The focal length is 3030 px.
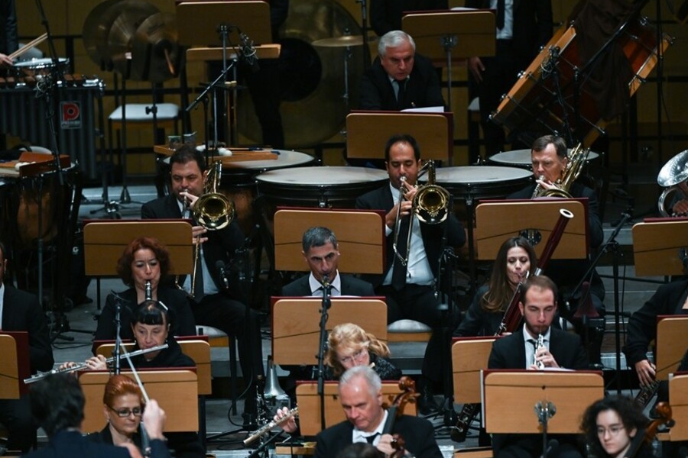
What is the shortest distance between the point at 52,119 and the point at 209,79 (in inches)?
78.5

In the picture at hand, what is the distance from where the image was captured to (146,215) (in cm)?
1494

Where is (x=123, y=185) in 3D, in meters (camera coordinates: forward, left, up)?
(20.41, 1.49, 0.30)

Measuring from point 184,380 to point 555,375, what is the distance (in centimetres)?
147

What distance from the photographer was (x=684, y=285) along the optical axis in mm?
13644

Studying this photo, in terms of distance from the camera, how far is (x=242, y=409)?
14.5 m

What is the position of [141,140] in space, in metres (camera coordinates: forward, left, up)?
(24.24, 1.62, 0.71)

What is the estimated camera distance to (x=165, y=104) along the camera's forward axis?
71.1 feet

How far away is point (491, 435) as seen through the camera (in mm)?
12952

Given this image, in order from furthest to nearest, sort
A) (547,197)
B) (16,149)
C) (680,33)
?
(680,33)
(16,149)
(547,197)

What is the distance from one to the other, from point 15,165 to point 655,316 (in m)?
4.40

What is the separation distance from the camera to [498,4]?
18.5 meters

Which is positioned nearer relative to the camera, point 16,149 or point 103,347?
point 103,347

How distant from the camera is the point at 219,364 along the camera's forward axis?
584 inches

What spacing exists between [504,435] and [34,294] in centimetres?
363

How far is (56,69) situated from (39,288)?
1761 millimetres

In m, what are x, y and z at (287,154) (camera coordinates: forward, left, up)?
(17.02, 0.32, 0.42)

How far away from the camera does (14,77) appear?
1803cm

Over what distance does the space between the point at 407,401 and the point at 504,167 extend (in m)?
5.14

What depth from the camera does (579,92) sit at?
17.3m

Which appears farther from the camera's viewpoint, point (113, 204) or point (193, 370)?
point (113, 204)

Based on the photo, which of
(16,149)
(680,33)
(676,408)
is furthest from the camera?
(680,33)

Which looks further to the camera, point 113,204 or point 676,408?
point 113,204
